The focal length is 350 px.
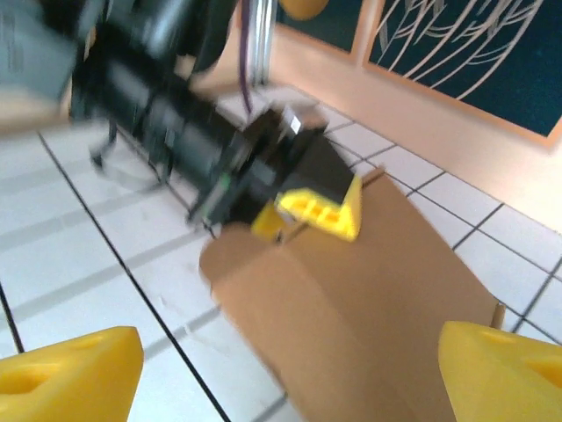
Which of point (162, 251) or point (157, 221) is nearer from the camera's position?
point (162, 251)

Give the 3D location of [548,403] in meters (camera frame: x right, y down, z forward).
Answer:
(0.044, 0.031, 0.057)

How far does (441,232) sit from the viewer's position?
0.459 metres

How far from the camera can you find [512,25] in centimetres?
44.6

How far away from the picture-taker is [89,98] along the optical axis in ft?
0.697

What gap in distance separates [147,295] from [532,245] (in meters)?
0.486

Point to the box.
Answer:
(387,308)

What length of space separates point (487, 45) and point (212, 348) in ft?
1.707

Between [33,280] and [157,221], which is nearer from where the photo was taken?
[33,280]

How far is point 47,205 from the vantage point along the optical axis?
406 millimetres

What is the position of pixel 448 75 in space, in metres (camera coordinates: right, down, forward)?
(0.256, -0.213, 0.525)

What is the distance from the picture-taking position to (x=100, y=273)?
343 millimetres

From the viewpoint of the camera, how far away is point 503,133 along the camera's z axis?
0.495 metres

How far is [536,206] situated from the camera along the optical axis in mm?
497

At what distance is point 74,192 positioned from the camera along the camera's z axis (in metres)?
0.430

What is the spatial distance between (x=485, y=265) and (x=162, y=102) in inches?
16.02

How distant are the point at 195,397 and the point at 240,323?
0.135 metres

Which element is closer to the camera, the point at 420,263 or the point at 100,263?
the point at 420,263
